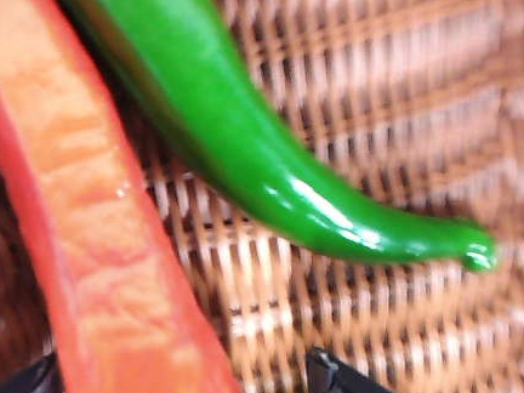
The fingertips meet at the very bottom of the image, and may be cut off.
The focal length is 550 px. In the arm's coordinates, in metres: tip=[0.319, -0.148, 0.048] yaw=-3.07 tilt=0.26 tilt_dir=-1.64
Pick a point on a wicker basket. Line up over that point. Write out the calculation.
Wicker basket: at (419, 74)
Going straight down, the gripper lands at: (192, 389)
Error right in the image ~ 0.063 m
Error up in the image ~ 0.076 m
Image right, in the arm's axes = (cos(yaw), sin(yaw)) = (cos(-3.07), sin(-3.07)) = (-0.997, -0.072)
Image up, in the arm's axes = (-sin(yaw), cos(yaw)) = (0.072, -0.997)
Move = error right * image right + error up * image up = 0.063 * (-0.997, -0.072) + 0.076 * (0.072, -0.997) = (-0.057, -0.080) m
Target = tip + move = (0.319, -0.148) + (-0.057, -0.080) = (0.262, -0.228) m
Length of the move = sqrt((-0.057)**2 + (-0.080)**2) = 0.098 m
Lined up already (within 0.02 m)? 0.098 >= 0.02, so no
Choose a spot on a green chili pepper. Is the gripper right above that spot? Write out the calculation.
Green chili pepper: at (152, 20)
Going straight down, the gripper lands at: (192, 389)
Error right in the image ~ -0.007 m
Error up in the image ~ 0.080 m
Image right, in the arm's axes = (cos(yaw), sin(yaw)) = (cos(-3.07), sin(-3.07)) = (-0.997, -0.072)
Image up, in the arm's axes = (-sin(yaw), cos(yaw)) = (0.072, -0.997)
Move = error right * image right + error up * image up = -0.007 * (-0.997, -0.072) + 0.080 * (0.072, -0.997) = (0.013, -0.079) m
Target = tip + move = (0.319, -0.148) + (0.013, -0.079) = (0.332, -0.227) m
Length of the move = sqrt(0.013**2 + (-0.079)**2) = 0.080 m
Lined up (within 0.02 m)? 0.080 >= 0.02, so no
